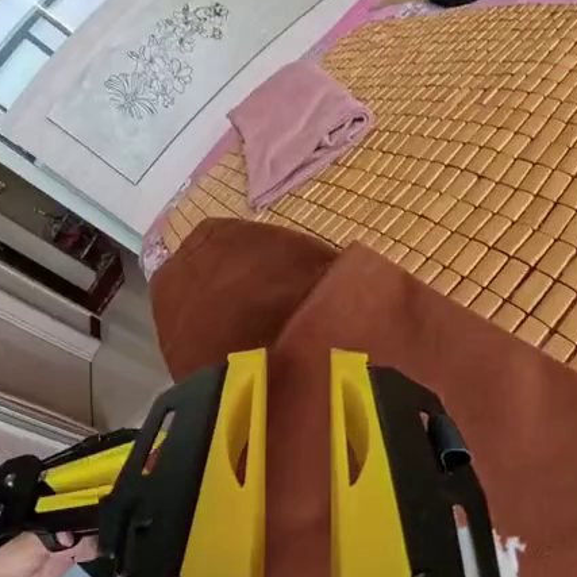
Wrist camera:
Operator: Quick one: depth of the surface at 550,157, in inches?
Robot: 12.1 in
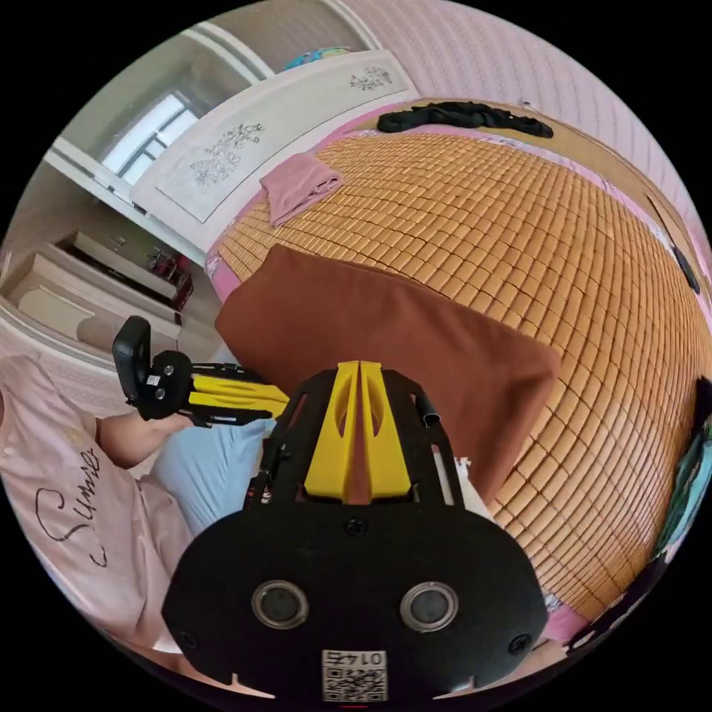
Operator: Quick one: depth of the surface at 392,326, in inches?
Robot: 9.6 in
